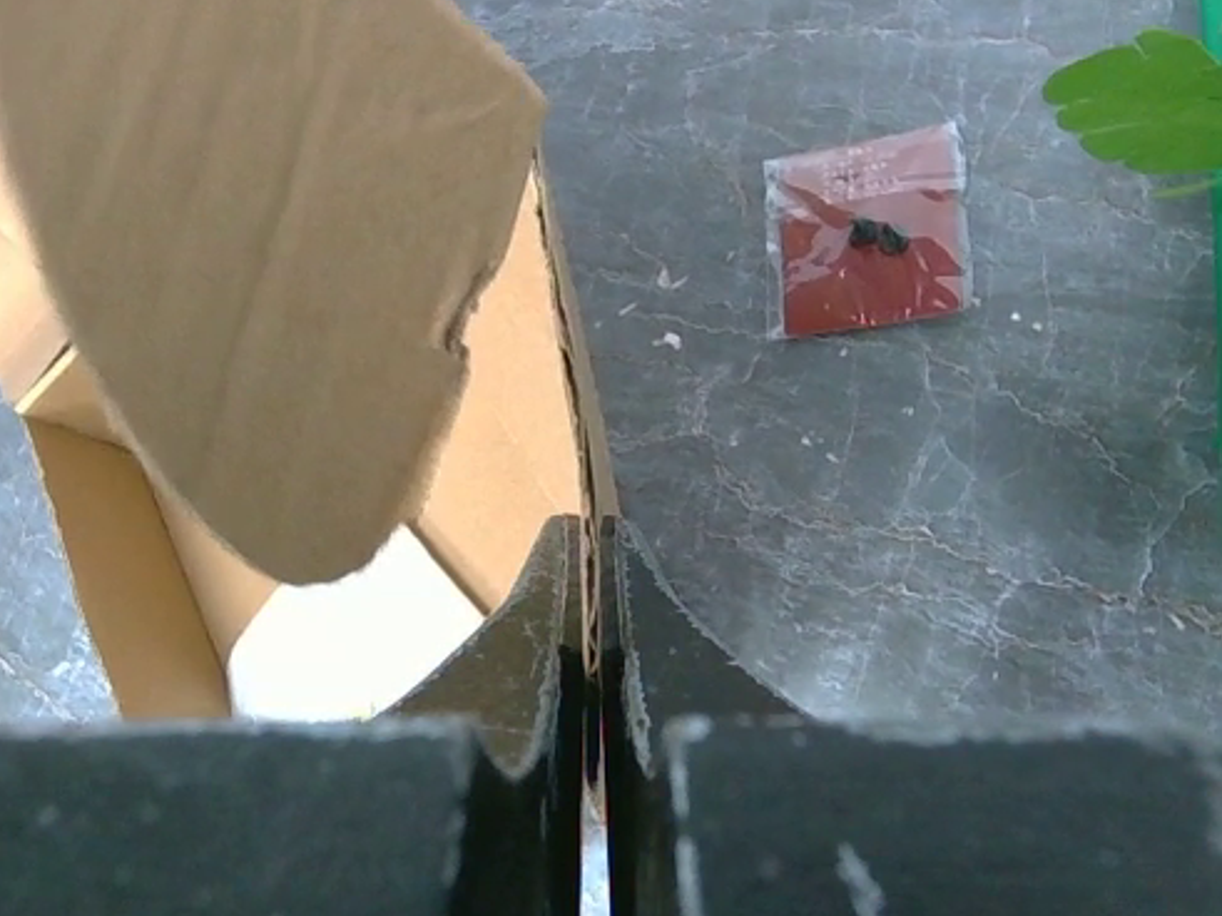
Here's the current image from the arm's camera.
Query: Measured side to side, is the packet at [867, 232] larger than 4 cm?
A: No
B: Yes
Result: B
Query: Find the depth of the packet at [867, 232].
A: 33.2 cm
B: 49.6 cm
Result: A
